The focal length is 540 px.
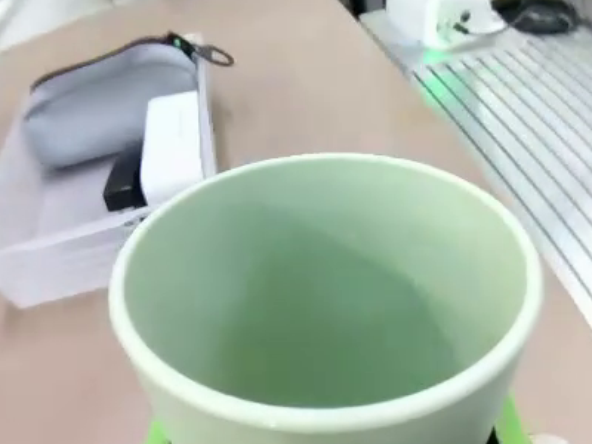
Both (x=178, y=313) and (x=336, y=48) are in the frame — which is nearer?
(x=178, y=313)

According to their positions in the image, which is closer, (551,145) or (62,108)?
(62,108)

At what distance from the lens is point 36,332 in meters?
0.401

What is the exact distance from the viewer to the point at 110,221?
14.63 inches

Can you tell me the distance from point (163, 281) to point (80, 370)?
30.8 centimetres

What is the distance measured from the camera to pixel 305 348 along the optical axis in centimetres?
14.5

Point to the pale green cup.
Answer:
(327, 332)

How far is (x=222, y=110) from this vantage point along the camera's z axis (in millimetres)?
588

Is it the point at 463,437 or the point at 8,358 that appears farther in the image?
the point at 8,358

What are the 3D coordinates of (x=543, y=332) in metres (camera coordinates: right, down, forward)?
(0.165, 0.072, 0.325)

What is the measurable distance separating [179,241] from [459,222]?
6.0 centimetres

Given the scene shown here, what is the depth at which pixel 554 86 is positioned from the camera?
75.2 centimetres

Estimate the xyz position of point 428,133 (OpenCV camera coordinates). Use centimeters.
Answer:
(12.6, -8.4, 49.6)

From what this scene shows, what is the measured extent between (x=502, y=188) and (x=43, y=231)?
1.675 ft

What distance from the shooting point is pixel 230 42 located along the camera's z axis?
714 mm

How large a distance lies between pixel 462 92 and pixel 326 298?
0.708 m

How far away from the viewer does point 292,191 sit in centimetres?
12.5

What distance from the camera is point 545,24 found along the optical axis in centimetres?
86.4
